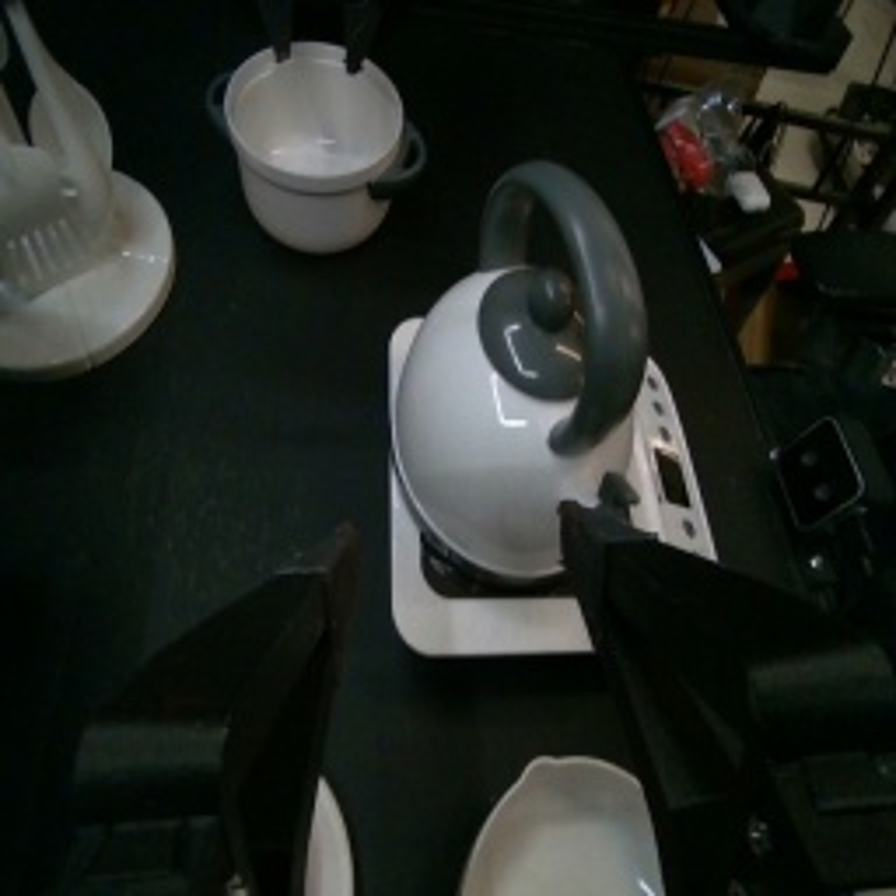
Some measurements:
how wide is the white pot near (323,152), more than 9 in?
nope
Need depth of the grey kettle handle near (614,362) from the camera. In inches, please. Just the number.
7.6
The grey kettle handle near (614,362) is how far from the white pot near (323,152) (inches)? Just the number.
11.8
